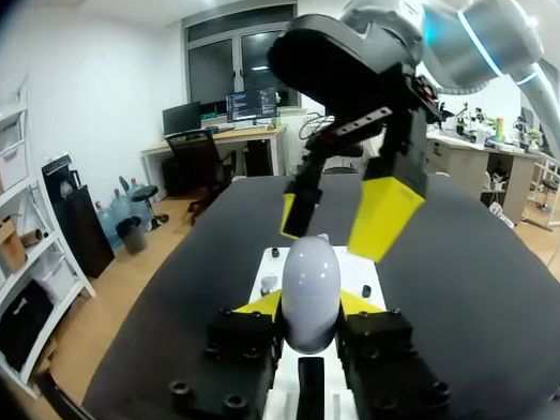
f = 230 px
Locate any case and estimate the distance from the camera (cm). column 309, row 291, 8 cm
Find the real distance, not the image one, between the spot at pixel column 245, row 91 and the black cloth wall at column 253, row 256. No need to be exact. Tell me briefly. This photo doesn't show any black cloth wall.
